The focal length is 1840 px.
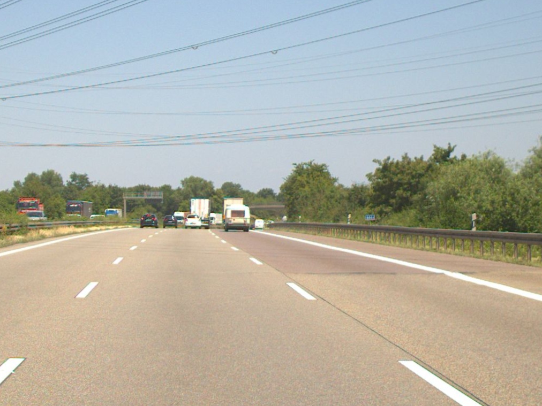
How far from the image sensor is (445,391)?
49.1 feet

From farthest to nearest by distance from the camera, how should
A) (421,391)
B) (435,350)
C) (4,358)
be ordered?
(435,350)
(4,358)
(421,391)

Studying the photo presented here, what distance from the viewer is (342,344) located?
19924mm

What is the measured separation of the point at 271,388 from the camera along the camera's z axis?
15.2 metres

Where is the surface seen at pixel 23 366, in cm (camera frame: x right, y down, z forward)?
(-227, 149, 1676)

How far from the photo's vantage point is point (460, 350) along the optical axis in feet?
62.9

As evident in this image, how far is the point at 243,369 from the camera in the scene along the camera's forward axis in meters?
16.7

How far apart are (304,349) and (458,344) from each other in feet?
6.38

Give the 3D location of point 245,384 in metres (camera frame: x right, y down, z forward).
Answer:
(-0.22, 1.52, 15.52)

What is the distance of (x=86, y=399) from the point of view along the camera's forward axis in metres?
14.0

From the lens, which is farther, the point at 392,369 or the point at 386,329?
the point at 386,329

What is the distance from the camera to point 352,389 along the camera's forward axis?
1517 cm

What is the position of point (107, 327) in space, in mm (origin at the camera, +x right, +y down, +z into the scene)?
(-1991, 1501, 22270)

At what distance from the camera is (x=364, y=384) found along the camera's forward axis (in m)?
15.6

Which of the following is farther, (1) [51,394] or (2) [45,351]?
(2) [45,351]

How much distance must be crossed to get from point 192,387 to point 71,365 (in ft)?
6.59

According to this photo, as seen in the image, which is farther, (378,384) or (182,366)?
(182,366)

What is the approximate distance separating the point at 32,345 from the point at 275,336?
122 inches

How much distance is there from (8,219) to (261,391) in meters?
63.5

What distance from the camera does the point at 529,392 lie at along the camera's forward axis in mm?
14950

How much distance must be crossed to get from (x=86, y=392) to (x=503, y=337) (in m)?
7.59

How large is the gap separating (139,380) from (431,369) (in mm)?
2903

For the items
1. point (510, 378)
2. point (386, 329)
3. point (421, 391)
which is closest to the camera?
point (421, 391)
